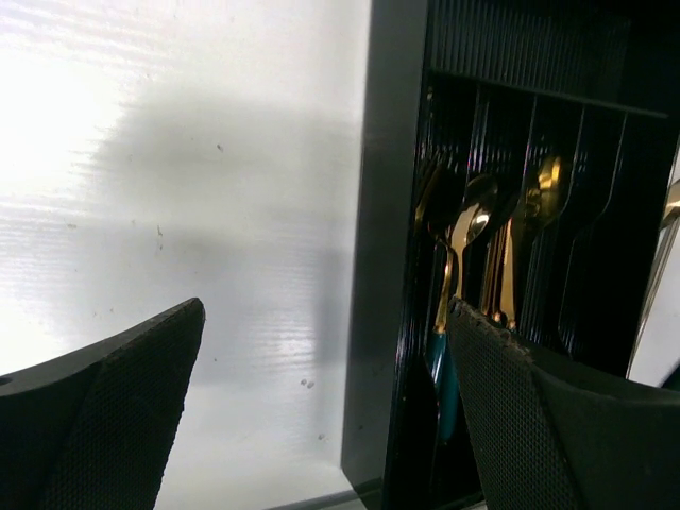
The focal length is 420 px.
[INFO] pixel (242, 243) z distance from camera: 21 centimetres.
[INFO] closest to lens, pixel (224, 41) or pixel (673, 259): Pixel (224, 41).
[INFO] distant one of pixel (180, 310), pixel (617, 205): Pixel (617, 205).
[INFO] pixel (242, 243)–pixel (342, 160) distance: 7 centimetres.
